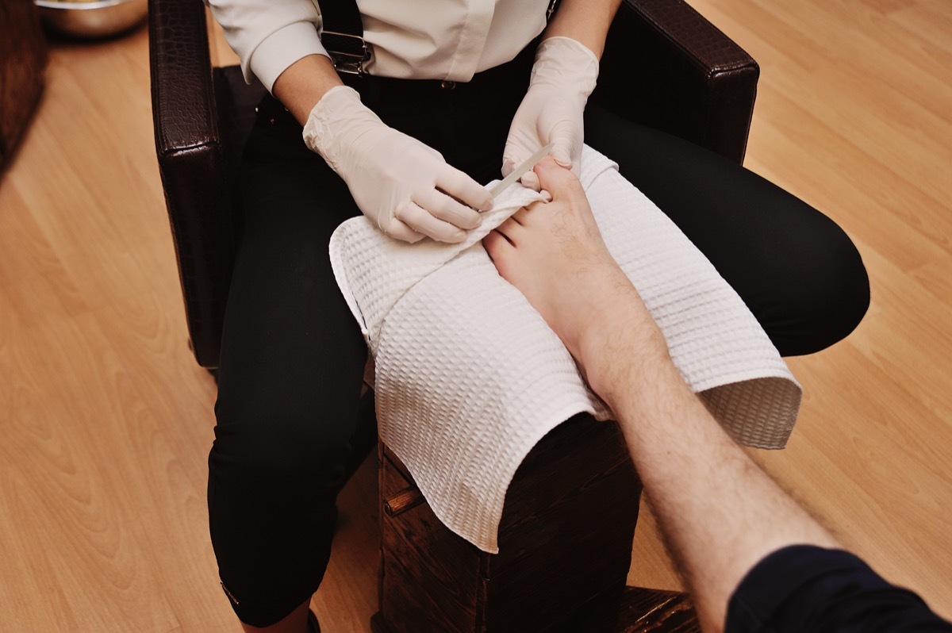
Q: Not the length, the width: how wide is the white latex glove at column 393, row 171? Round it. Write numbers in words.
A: Nine centimetres.
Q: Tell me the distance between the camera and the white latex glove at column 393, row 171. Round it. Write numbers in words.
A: One hundred thirty-seven centimetres.
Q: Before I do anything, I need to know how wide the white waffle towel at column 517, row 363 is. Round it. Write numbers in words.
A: Thirty-six centimetres.
